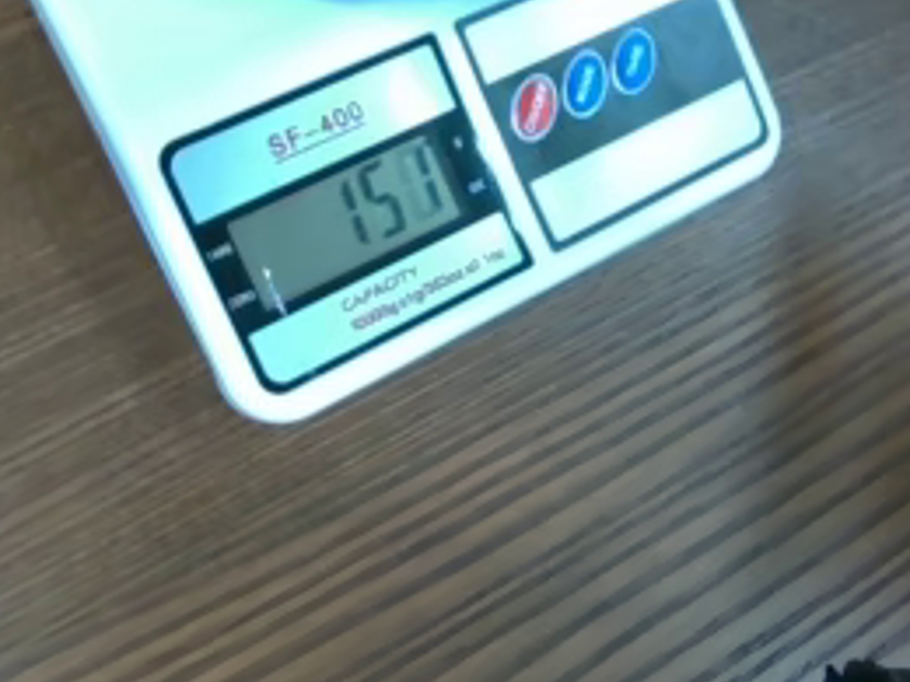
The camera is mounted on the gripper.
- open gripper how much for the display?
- 0.020 m
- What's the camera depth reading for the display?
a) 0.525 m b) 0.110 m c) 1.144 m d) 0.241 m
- d
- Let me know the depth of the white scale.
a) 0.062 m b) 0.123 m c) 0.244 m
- c
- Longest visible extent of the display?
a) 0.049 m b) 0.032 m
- a
